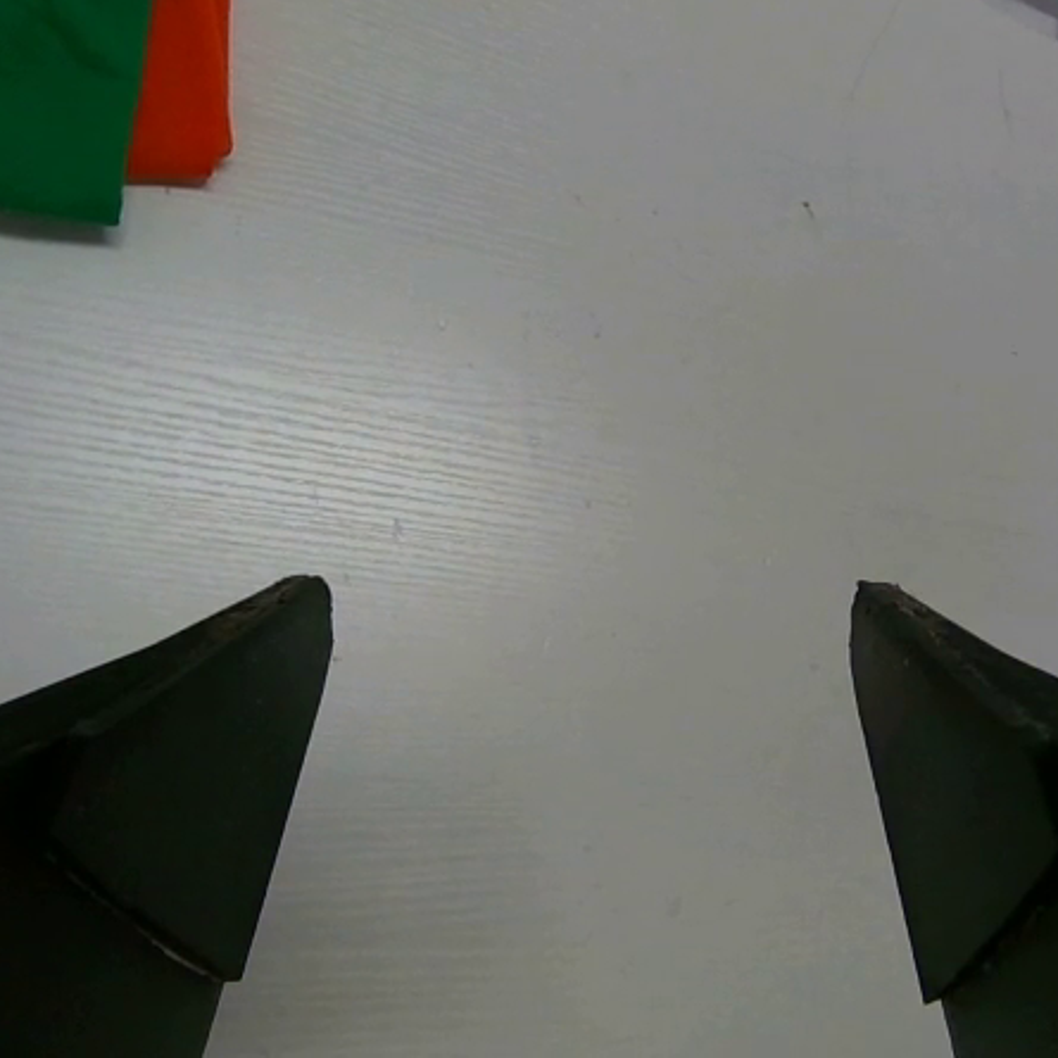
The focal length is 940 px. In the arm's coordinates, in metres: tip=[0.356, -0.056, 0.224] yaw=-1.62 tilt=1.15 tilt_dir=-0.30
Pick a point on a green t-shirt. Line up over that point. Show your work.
Green t-shirt: at (10, 17)
Going straight down, the gripper lands at: (325, 645)
Error right in the image ≈ -0.114 m
Error up in the image ≈ 0.185 m
Image right, in the arm's axes = (cos(yaw), sin(yaw)) = (cos(-1.62), sin(-1.62)) = (-0.049, -0.999)
Image up, in the arm's axes = (-sin(yaw), cos(yaw)) = (0.999, -0.049)
Move = error right × image right + error up × image up = -0.114 × (-0.049, -0.999) + 0.185 × (0.999, -0.049) = (0.190, 0.105) m
New position = tip + move = (0.356, -0.056) + (0.190, 0.105) = (0.546, 0.049) m
Length of the move = √(0.190² + 0.105²) = 0.217 m
Already lined up (within 0.02 m)? 0.217 ≥ 0.02, so no
